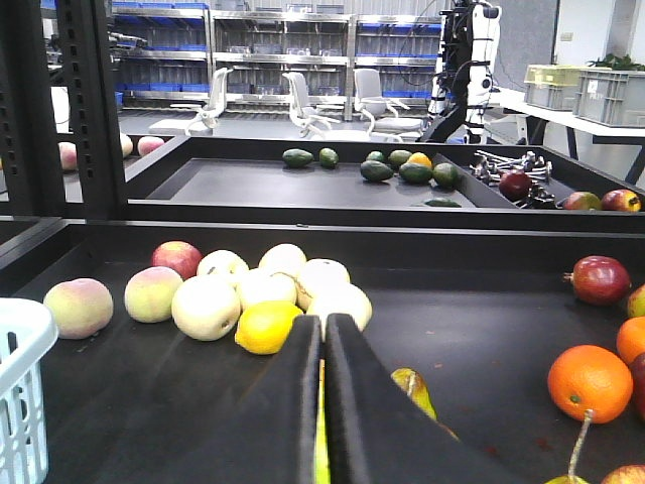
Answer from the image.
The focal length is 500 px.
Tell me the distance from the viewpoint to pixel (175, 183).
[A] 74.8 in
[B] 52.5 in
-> B
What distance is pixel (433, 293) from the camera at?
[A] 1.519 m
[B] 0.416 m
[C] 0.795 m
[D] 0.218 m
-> C
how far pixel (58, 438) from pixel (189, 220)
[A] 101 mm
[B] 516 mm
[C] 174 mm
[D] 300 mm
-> B
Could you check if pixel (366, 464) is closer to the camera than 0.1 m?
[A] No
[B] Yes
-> B
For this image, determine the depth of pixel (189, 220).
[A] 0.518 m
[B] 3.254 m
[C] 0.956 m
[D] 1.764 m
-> C
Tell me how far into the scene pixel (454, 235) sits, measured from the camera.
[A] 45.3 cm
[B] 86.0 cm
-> B
